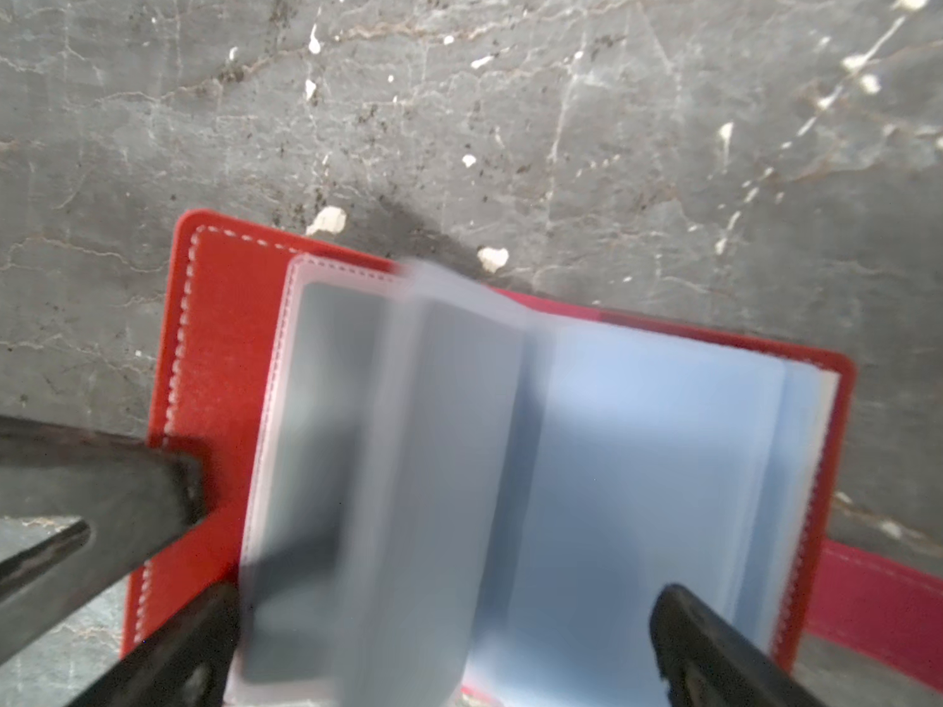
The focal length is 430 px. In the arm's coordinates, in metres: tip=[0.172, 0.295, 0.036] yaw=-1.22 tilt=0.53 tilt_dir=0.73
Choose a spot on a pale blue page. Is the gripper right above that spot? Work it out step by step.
Pale blue page: at (643, 453)
Going straight down, the gripper lands at: (466, 549)
Error right in the image ≈ 0.045 m
Error up in the image ≈ 0.029 m
Image right, in the arm's axes = (cos(yaw), sin(yaw)) = (cos(-1.22), sin(-1.22)) = (0.344, -0.939)
Image up, in the arm's axes = (-sin(yaw), cos(yaw)) = (0.939, 0.344)
Move = error right * image right + error up * image up = 0.045 * (0.344, -0.939) + 0.029 * (0.939, 0.344) = (0.043, -0.032) m
New position = tip + move = (0.172, 0.295) + (0.043, -0.032) = (0.215, 0.263) m
Length of the move = sqrt(0.043^2 + (-0.032)^2) = 0.054 m
Lined up (within 0.02 m)? 0.054 >= 0.02, so no
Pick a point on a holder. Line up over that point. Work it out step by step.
Holder: at (210, 348)
Going straight down, the gripper lands at: (466, 549)
Error right in the image ≈ -0.045 m
Error up in the image ≈ 0.053 m
Image right, in the arm's axes = (cos(yaw), sin(yaw)) = (cos(-1.22), sin(-1.22)) = (0.344, -0.939)
Image up, in the arm's axes = (-sin(yaw), cos(yaw)) = (0.939, 0.344)
Move = error right * image right + error up * image up = -0.045 * (0.344, -0.939) + 0.053 * (0.939, 0.344) = (0.034, 0.060) m
New position = tip + move = (0.172, 0.295) + (0.034, 0.060) = (0.206, 0.355) m
Length of the move = sqrt(0.034^2 + 0.060^2) = 0.069 m
Lined up before moving (within 0.02 m)? 0.069 >= 0.02, so no
